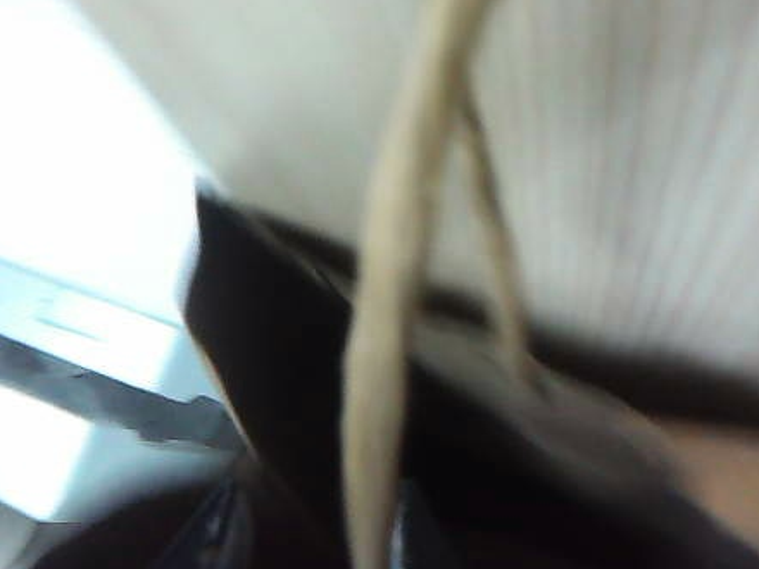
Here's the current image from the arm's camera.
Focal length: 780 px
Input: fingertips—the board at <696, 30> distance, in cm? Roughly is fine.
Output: 7cm
